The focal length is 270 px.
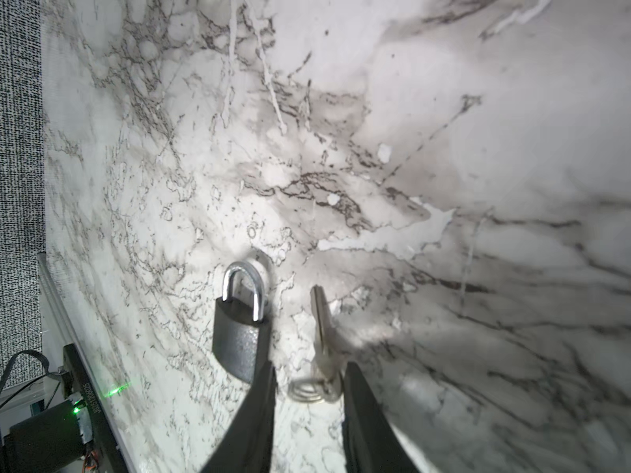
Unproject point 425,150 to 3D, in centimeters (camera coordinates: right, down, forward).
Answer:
(3.2, -2.4, 7.8)

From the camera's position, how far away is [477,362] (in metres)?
0.08

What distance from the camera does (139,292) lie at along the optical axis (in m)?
0.21

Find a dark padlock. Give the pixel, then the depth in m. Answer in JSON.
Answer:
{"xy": [237, 344], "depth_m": 0.123}

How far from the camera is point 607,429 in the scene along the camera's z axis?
0.206 ft

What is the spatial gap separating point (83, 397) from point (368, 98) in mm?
431

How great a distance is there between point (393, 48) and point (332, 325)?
9.2 cm

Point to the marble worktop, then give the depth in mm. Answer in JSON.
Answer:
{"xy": [476, 122], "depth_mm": 70}

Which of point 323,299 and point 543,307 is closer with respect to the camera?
point 543,307

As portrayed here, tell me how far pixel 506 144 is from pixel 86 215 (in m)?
0.36

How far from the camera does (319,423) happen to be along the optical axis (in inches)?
4.48

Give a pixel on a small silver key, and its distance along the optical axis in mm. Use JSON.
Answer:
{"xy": [322, 319], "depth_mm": 107}

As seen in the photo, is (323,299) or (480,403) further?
(323,299)

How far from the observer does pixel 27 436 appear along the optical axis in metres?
0.28

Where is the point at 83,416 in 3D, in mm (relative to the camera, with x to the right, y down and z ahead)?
(-264, 191, 302)

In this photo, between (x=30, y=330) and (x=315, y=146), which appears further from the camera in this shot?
(x=30, y=330)

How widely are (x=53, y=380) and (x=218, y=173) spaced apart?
426mm

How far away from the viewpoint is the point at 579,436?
6.6 cm

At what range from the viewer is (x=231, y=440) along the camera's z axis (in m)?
0.06

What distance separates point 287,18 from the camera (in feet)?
0.33
